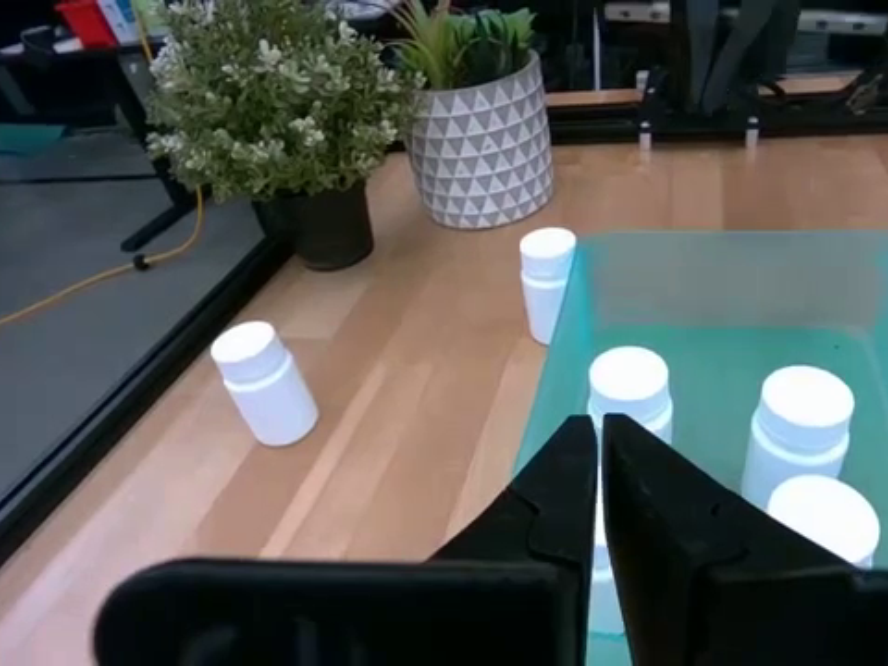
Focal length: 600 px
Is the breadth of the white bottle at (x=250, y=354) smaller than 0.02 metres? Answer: Nope.
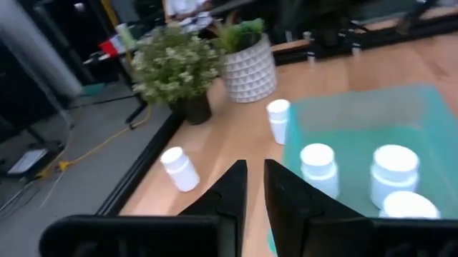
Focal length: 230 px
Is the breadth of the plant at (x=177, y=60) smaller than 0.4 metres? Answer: Yep.
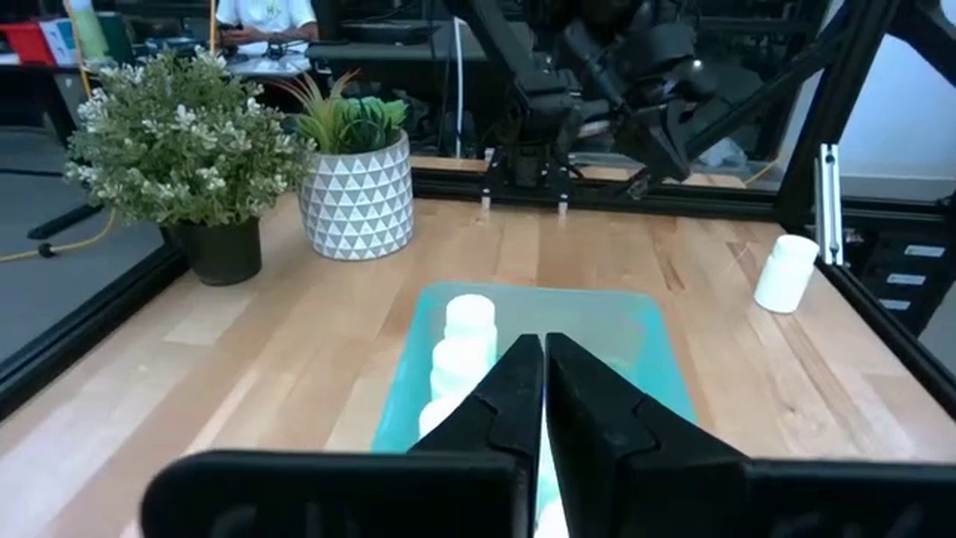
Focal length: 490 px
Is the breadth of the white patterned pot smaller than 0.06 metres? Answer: Nope.
